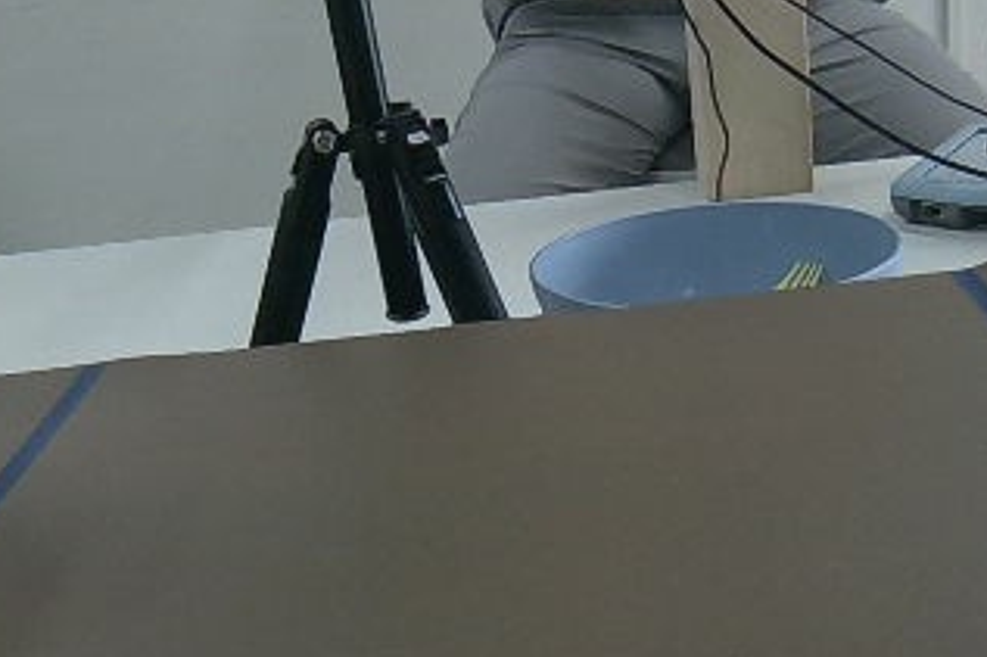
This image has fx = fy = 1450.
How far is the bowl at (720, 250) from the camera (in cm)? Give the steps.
Real span ≈ 19.6 cm
Edge pixels: (530, 270), (895, 231)
Span in the image = √((895 - 530)² + (270 - 231)²) = 367 px
Depth = focal length · real span / span in the image = 1450 · 19.6 / 367 = 77.4 cm
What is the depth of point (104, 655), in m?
0.423
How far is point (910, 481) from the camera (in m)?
0.479
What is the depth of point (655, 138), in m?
1.525
